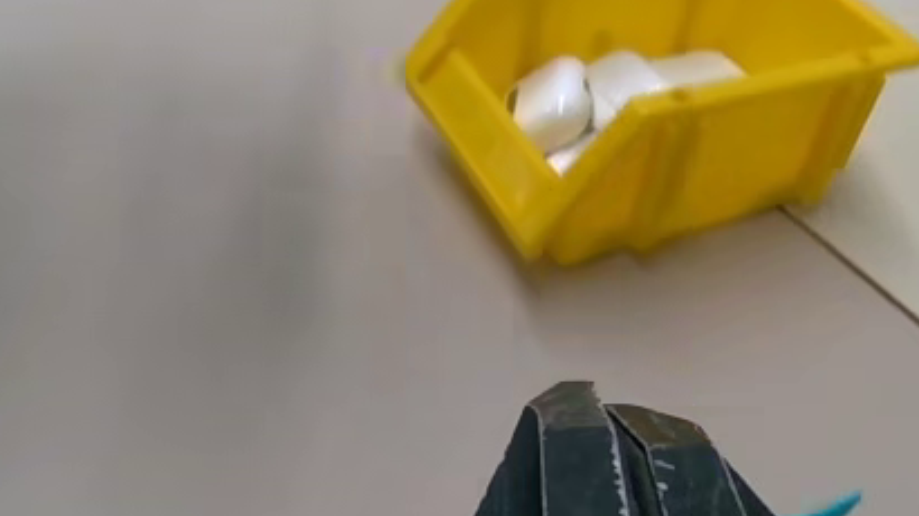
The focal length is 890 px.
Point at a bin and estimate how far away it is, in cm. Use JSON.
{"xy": [695, 158], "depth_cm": 31.3}
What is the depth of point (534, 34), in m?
0.365
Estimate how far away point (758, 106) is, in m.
0.309
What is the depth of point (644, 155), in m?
0.299
